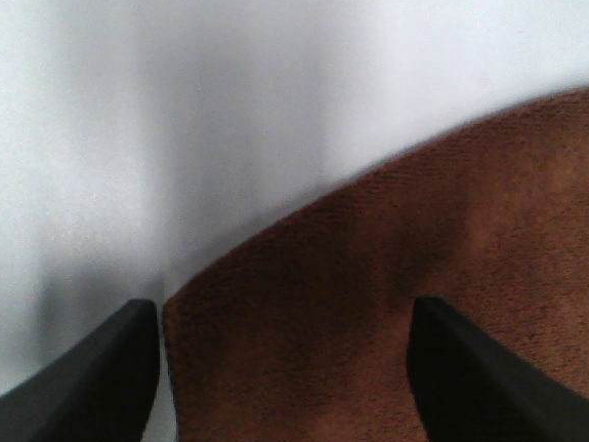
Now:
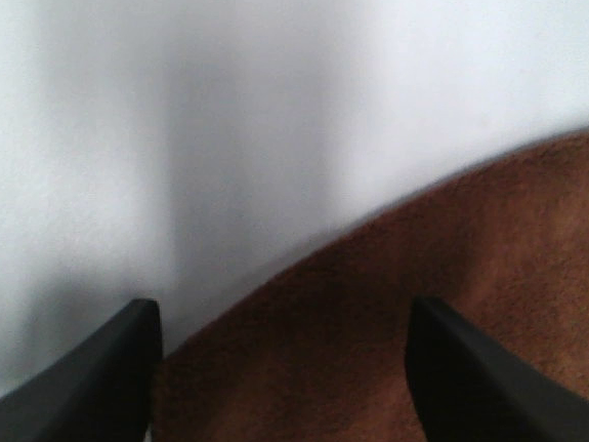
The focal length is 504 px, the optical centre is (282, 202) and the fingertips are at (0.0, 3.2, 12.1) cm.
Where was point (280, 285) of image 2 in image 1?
[288, 224]
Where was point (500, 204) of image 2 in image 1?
[499, 154]
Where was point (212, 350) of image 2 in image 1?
[220, 279]
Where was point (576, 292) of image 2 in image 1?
[574, 242]
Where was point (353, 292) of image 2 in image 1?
[359, 234]
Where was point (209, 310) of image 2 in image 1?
[218, 245]
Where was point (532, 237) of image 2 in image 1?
[531, 187]
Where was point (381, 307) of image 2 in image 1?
[386, 250]
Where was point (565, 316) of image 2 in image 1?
[565, 264]
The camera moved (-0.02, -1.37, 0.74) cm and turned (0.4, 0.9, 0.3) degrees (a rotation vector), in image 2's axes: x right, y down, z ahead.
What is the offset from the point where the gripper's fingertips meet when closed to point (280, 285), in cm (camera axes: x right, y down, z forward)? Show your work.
Match in image 1: (288, 224)
Lens distortion: small
Corrected for the turn = (288, 224) rotated by (-0.4, -0.9, -0.3) degrees = (280, 228)
Parallax in y = 228 − 285 = -57 px
Pixels from centre = 228 − 202 = 26 px
Depth = (focal length × move down − pixels from centre × move ahead) / parallax = (504 × (-1.37) − 26 × 0.74) / (-57) = (-690.48 − 19.24) / (-57) = -709.72 / (-57) = 12.5 cm
Right of the camera = (x − centre x) × depth / focal length = (280 − 282) × 12.5 / 504 = 0.0 cm
Down from the camera = (y − centre y) × depth / focal length = (285 − 202) × 12.5 / 504 = 2.1 cm
Offset = (right, down, depth) − fingertips = (0.0, 2.1, 12.5) − (0.0, 3.2, 12.1) = (0.0, -1.1, 0.4) cm
If I closed now, would that point be between the fingertips? maybe
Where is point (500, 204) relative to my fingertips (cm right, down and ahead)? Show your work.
Match in image 1: (499, 154)
Lens distortion: small
Corrected for the turn = (499, 154) rotated by (-0.4, -0.9, -0.3) degrees = (489, 157)
Parallax in y = 157 − 204 = -47 px
Pixels from centre = 157 − 202 = -45 px
Depth = (focal length × move down − pixels from centre × move ahead) / parallax = (504 × (-1.37) − (-45) × 0.74) / (-47) = (-690.48 − (-33.3)) / (-47) = -657.18 / (-47) = 14.0 cm
Right of the camera = (x − centre x) × depth / focal length = (500 − 282) × 14.0 / 504 = 6.1 cm
Down from the camera = (y − centre y) × depth / focal length = (204 − 202) × 14.0 / 504 = 0.1 cm
Offset = (right, down, depth) − fingertips = (6.1, 0.1, 14.0) − (0.0, 3.2, 12.1) = (6.1, -3.1, 1.9) cm
If I closed now, would that point be between the fingertips? no
